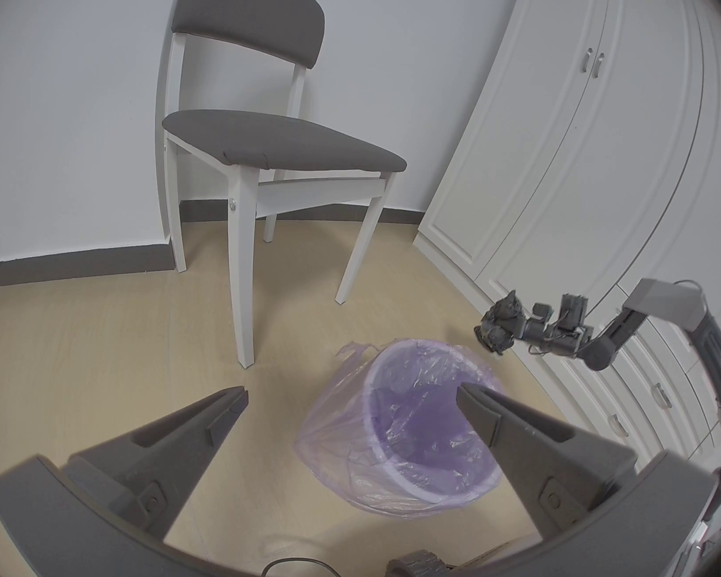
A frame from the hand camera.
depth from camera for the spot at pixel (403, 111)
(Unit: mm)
Around 834mm
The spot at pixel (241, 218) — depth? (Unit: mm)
Around 232mm
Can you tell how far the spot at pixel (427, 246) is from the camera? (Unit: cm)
Around 110.6cm
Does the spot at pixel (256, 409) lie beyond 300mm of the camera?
Yes
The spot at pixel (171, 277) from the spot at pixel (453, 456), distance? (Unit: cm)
Around 76.4cm
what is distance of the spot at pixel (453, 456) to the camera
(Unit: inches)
Around 10.5in
